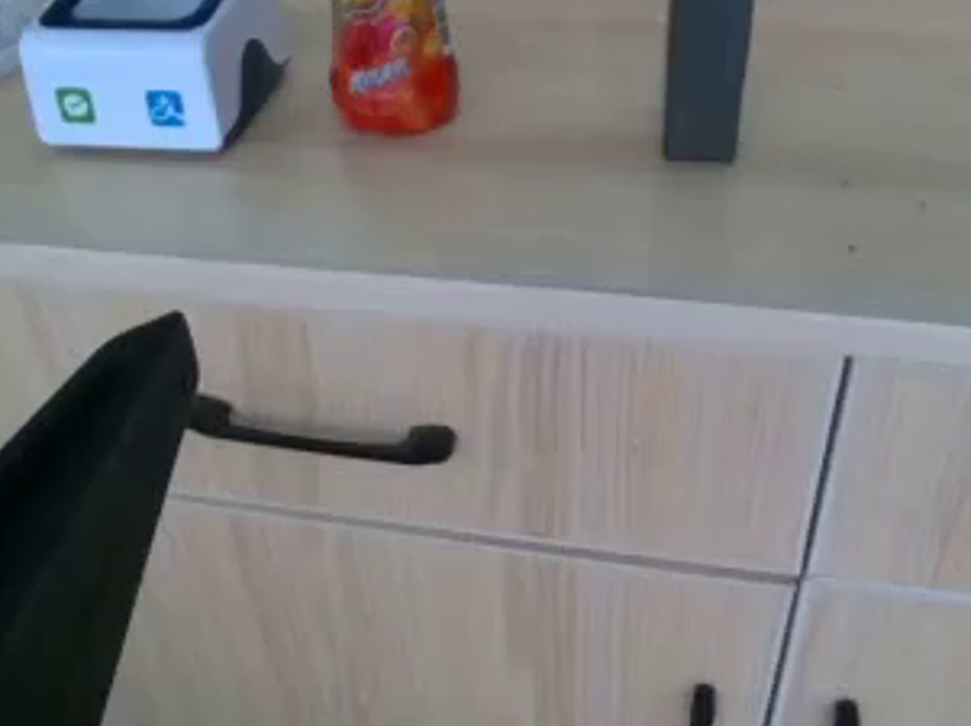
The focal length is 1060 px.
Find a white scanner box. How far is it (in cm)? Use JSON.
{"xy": [156, 46], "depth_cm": 47.7}
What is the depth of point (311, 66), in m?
0.578
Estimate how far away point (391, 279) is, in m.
0.431
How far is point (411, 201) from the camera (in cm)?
47.2
